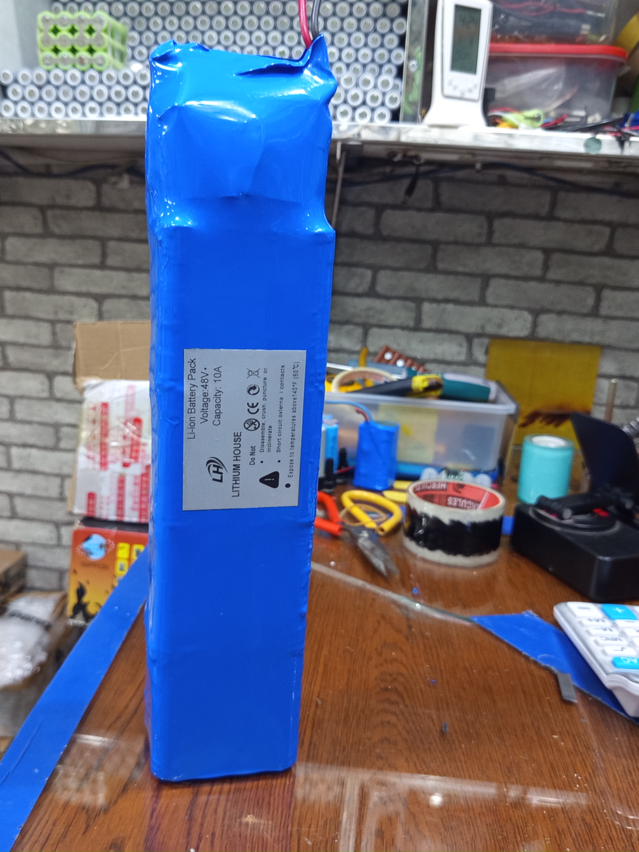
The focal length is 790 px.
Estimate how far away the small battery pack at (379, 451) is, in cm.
82.1
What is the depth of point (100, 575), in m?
1.056
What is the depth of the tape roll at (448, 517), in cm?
67.3
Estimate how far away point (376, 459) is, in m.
0.810
